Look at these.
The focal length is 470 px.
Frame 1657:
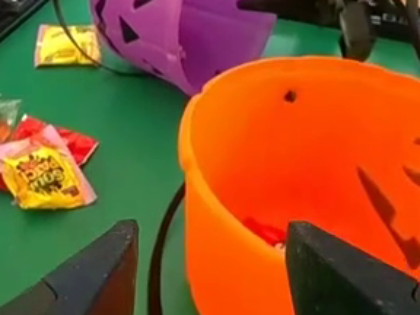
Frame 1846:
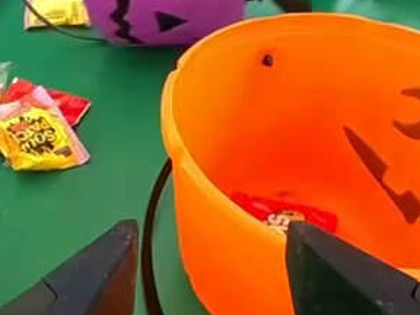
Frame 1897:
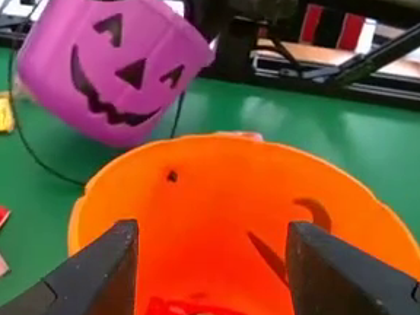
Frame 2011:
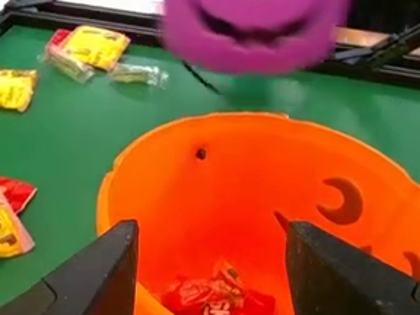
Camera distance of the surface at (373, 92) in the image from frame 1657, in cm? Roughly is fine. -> The depth is 30 cm.
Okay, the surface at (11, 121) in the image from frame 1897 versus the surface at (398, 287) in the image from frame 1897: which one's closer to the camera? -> The surface at (398, 287) in the image from frame 1897 is the nearer one.
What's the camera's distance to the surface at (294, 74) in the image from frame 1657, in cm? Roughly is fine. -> 30 cm from the camera.
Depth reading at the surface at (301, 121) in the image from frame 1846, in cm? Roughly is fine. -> 32 cm, roughly.
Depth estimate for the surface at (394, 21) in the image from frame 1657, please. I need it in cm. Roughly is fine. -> Roughly 62 cm.
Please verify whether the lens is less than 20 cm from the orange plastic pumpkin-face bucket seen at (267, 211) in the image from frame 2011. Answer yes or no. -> no
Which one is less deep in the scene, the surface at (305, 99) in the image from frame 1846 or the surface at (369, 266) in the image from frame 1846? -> Closer: the surface at (369, 266) in the image from frame 1846
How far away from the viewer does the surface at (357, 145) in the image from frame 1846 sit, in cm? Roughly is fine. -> 33 cm or so.
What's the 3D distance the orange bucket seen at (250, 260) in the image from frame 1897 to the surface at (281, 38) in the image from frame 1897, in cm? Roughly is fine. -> About 74 cm, straight-line.
